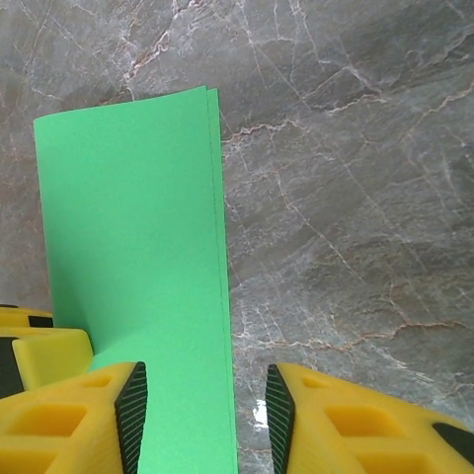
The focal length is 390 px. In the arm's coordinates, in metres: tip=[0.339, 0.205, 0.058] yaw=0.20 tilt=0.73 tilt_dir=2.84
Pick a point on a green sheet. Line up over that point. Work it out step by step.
Green sheet: at (129, 172)
Where the gripper would land: (285, 329)
Offset right in the image ≈ -0.067 m
Offset up in the image ≈ 0.051 m
Image right, in the arm's axes = (cos(yaw), sin(yaw)) = (cos(0.20), sin(0.20)) = (0.980, 0.199)
Image up, in the arm's axes = (-sin(yaw), cos(yaw)) = (-0.199, 0.980)
Move = offset right × image right + offset up × image up = -0.067 × (0.980, 0.199) + 0.051 × (-0.199, 0.980) = (-0.076, 0.037) m
Target = tip + move = (0.339, 0.205) + (-0.076, 0.037) = (0.263, 0.242) m
Length of the move = √((-0.076)² + 0.037²) = 0.085 m
Lined up before the move (within 0.02 m)? 0.085 ≥ 0.02, so no
